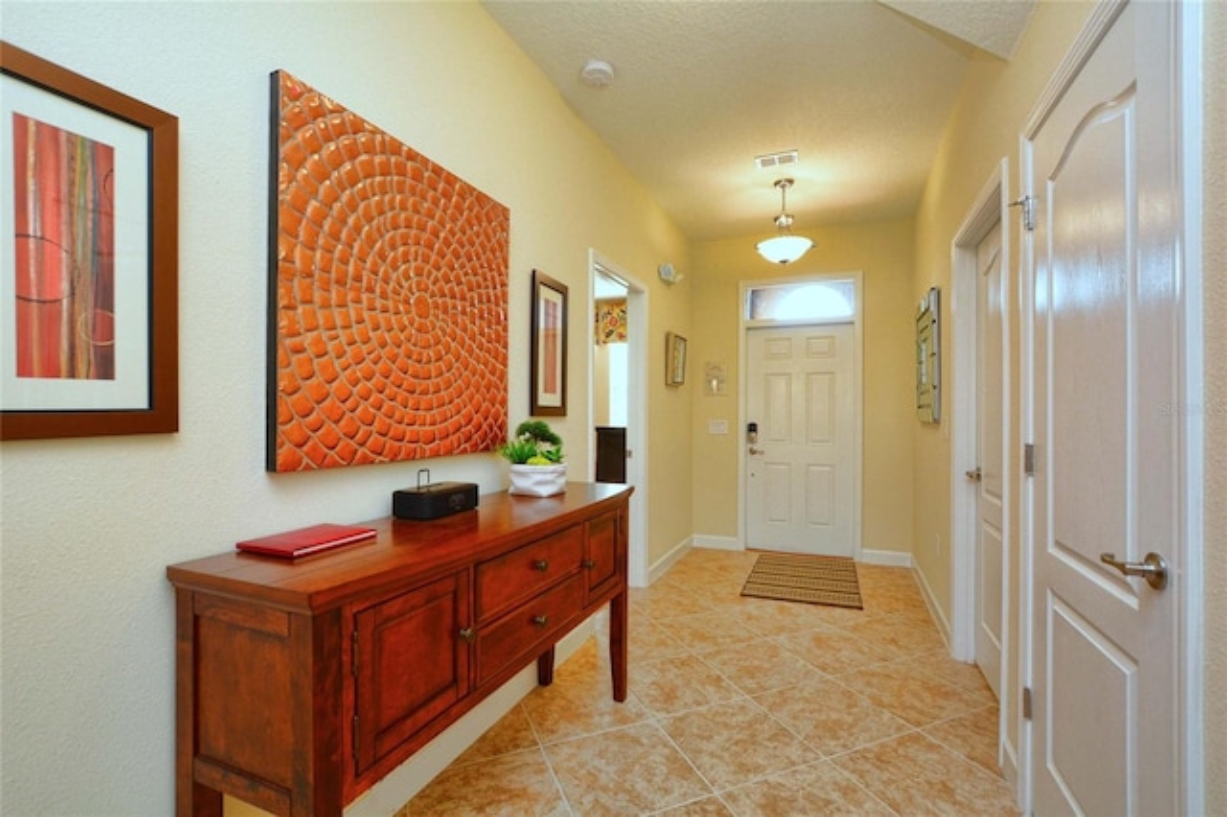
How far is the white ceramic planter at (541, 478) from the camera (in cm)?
207.8
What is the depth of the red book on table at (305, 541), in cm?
129.4
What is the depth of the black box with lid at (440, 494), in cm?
165.8
